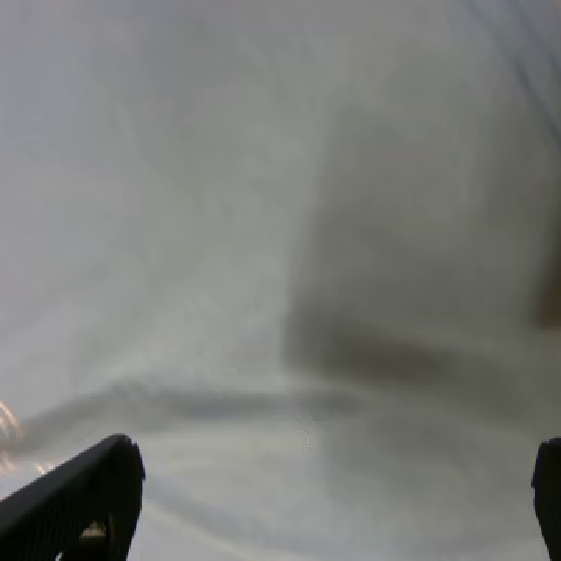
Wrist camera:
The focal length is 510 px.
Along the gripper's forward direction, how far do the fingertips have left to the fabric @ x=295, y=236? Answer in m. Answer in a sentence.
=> The fingertips would come level with the fabric @ x=295, y=236 after a forward move of 0.058 metres.
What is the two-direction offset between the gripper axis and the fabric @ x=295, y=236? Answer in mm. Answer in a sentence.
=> The alignment correction needed for the fabric @ x=295, y=236 in the gripper's own frame is 11 millimetres left and 24 millimetres up.
